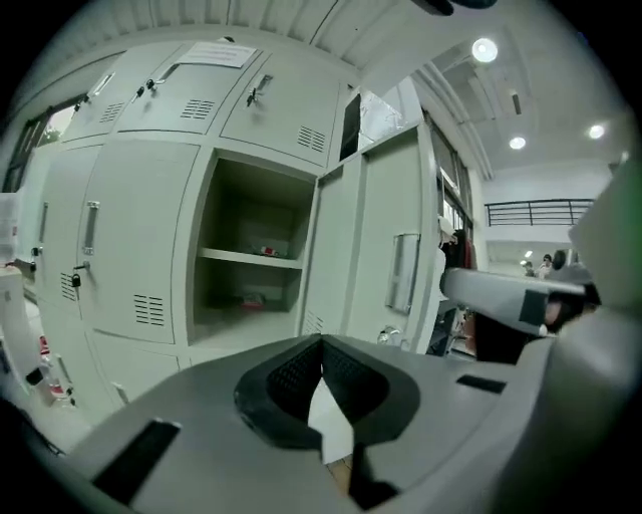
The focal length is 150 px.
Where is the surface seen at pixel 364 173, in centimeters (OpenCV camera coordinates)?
(7.3, -14.3, 23.0)

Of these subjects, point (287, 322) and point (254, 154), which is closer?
point (254, 154)

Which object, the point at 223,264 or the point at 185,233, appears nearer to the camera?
the point at 185,233

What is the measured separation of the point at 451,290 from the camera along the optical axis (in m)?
0.086

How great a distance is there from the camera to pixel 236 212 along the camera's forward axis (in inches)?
24.22

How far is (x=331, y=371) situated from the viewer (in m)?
0.089

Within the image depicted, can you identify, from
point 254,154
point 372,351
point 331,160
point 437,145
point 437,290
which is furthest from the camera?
point 437,145

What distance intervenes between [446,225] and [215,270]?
2.206 meters

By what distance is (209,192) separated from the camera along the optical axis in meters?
0.300

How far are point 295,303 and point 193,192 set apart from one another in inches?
18.14

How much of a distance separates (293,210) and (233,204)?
28.4cm

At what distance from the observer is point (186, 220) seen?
23.0 cm

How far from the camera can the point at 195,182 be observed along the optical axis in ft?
0.757

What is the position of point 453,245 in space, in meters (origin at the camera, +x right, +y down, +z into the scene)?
(1.620, -0.155, 1.500)

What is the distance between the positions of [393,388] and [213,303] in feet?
2.167

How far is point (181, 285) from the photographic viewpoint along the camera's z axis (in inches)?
9.09

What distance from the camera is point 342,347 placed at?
0.085m

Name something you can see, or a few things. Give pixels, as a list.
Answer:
- vertical handle (404, 271)
